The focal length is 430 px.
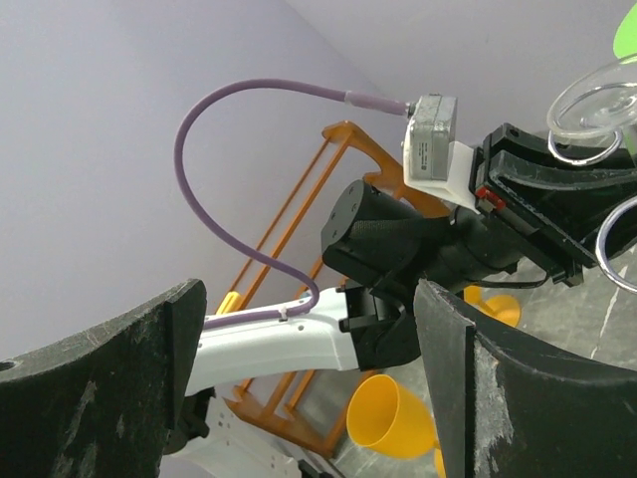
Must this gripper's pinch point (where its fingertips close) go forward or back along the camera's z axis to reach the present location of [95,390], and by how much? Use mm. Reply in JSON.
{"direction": "back", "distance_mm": 68}

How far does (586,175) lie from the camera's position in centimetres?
25.5

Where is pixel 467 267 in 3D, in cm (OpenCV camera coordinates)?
(11.1, 2.1, 31.9)

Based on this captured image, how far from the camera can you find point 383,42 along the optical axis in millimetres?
830

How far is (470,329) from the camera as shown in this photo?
0.10 metres

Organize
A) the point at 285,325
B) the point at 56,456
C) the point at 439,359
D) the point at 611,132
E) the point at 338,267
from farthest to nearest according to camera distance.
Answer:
the point at 285,325 → the point at 338,267 → the point at 611,132 → the point at 439,359 → the point at 56,456

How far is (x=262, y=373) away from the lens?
1.288 feet

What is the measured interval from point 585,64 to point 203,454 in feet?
2.43

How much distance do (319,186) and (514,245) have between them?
1.406 feet

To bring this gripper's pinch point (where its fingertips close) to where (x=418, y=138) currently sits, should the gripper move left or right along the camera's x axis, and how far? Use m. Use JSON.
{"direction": "right", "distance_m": 0.063}

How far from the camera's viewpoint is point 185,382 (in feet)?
0.44

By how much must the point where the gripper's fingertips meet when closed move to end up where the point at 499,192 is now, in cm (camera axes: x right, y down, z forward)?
(11.4, -4.6, 11.3)

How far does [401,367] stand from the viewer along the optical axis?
738 mm

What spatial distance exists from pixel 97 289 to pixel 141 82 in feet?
1.22

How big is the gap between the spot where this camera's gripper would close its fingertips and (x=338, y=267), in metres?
0.20

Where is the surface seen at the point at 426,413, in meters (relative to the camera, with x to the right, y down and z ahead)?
(0.127, 0.205, 0.505)

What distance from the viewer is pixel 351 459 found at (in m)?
0.71

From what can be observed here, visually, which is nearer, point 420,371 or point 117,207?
point 420,371

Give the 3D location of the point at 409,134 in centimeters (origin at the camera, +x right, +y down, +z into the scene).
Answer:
(5.5, -6.2, 25.7)

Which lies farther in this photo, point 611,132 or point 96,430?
point 611,132

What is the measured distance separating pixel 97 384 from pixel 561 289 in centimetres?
63.1

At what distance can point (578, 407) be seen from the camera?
54 millimetres

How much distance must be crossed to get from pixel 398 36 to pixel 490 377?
0.83 metres

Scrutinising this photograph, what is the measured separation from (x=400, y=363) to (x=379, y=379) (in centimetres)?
15.7

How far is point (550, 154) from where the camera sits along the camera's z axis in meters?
0.27

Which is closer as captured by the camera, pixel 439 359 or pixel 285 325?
pixel 439 359

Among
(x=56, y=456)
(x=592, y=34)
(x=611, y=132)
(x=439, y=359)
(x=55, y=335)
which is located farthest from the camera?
(x=55, y=335)
